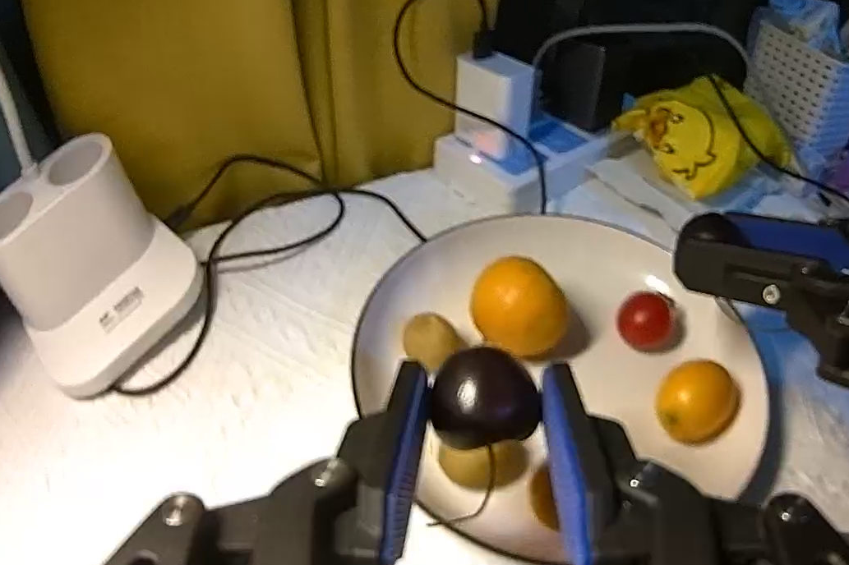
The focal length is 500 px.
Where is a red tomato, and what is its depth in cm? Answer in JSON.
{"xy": [647, 318], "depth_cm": 21.7}
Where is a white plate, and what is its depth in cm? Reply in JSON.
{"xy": [597, 262], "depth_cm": 25.9}
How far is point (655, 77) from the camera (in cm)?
34.0
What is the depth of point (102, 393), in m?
0.18
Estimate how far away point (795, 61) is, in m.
0.35
